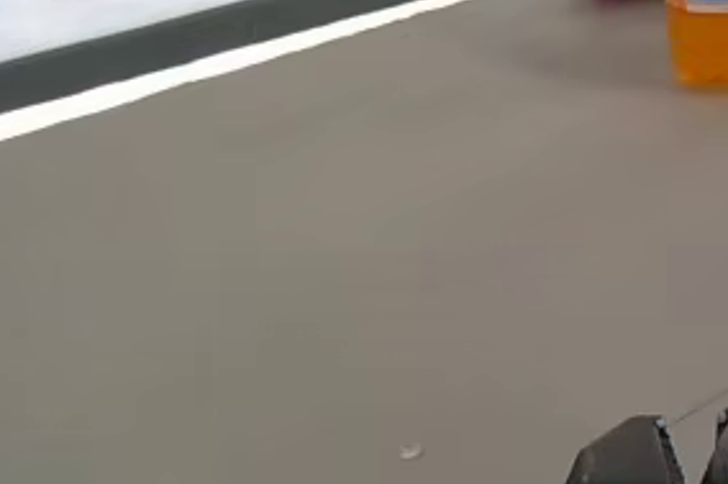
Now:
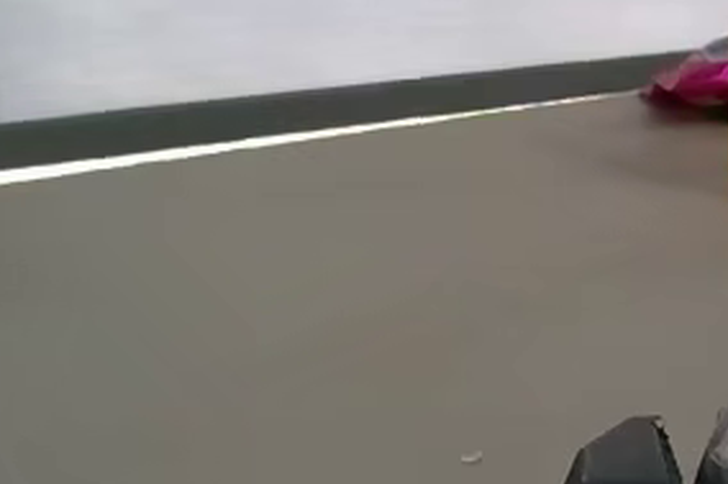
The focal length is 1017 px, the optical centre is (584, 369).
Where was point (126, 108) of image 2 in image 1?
[40, 49]
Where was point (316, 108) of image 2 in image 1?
[241, 22]
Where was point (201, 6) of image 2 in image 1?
out of view
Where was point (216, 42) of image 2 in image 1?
out of view
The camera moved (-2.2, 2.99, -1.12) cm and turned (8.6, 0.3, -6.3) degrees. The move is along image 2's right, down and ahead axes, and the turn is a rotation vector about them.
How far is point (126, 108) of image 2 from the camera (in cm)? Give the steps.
In image 1: (40, 49)
Lens distortion: too large to triangulate
Depth by eye ≈ 63.4 cm
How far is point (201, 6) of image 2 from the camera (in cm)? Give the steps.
In image 1: out of view, so can't triangulate
Depth by eye ≈ 64.1 cm
